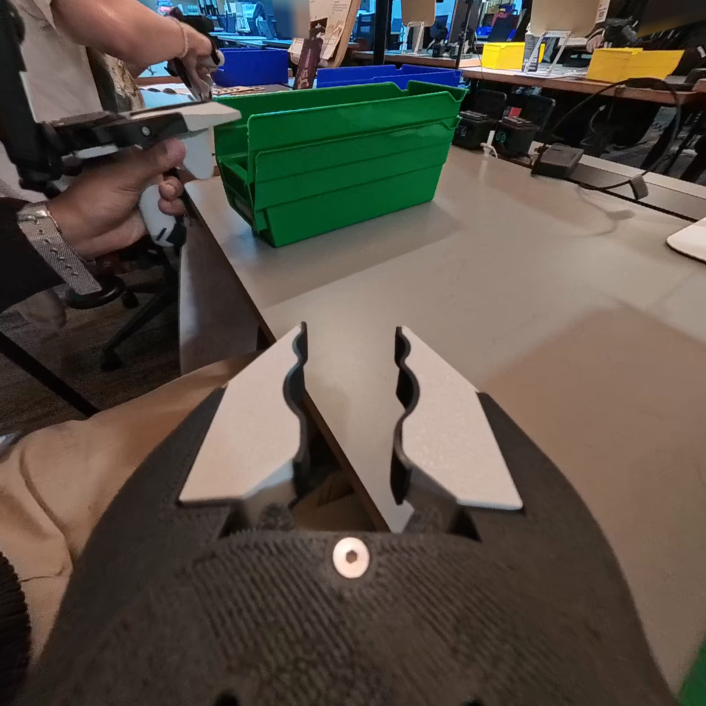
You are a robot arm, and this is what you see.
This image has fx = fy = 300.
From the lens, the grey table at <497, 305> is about 28.8 centimeters away.
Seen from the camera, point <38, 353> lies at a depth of 119.8 centimeters.
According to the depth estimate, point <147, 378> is 112.7 centimeters from the camera.
